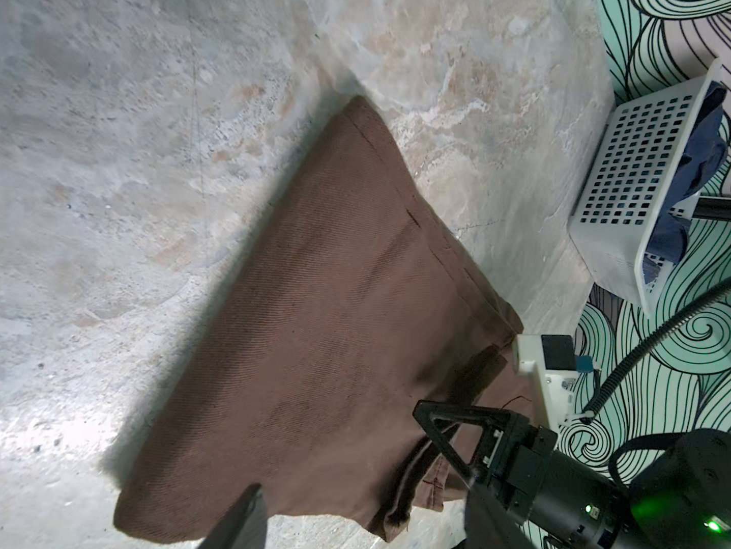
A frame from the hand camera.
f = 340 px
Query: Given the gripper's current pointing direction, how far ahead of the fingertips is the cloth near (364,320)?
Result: Approximately 157 millimeters.
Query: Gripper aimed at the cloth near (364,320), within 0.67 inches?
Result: no
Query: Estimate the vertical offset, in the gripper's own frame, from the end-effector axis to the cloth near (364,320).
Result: Down 34 millimeters.
